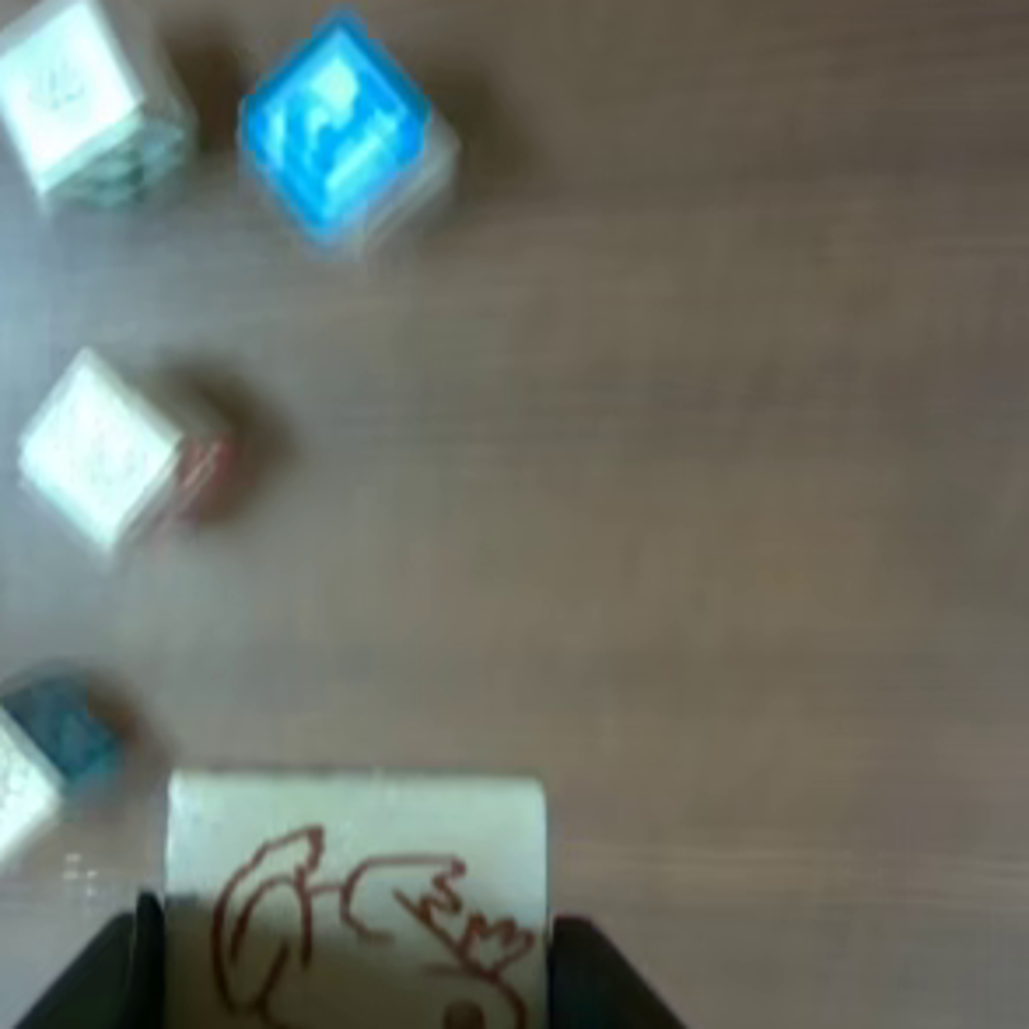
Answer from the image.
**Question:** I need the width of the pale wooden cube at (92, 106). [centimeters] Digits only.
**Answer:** 3.9

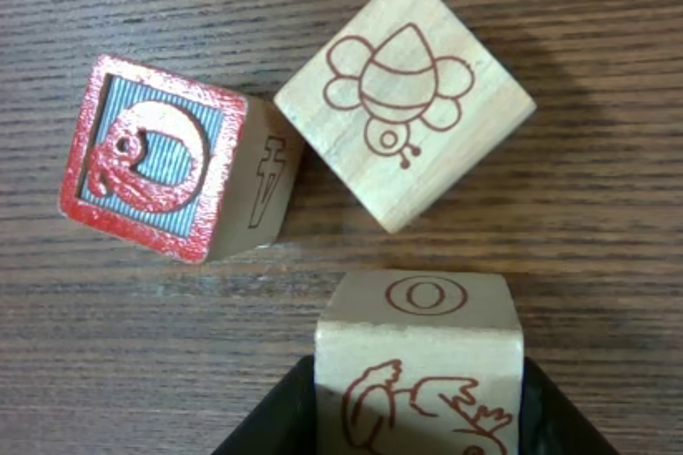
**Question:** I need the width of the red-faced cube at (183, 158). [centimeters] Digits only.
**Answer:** 2.9

